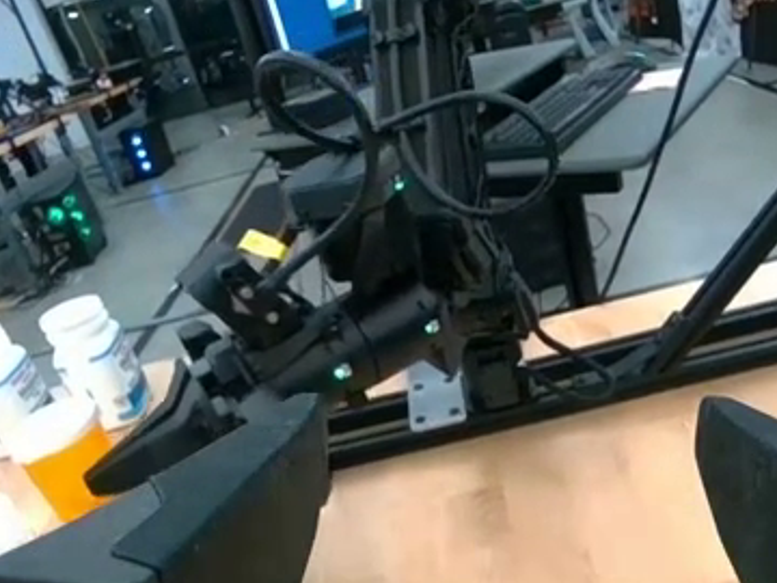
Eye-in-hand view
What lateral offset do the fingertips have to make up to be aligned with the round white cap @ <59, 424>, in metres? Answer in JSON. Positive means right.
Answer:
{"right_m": -0.211}
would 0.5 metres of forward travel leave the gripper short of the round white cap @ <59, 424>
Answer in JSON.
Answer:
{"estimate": false}
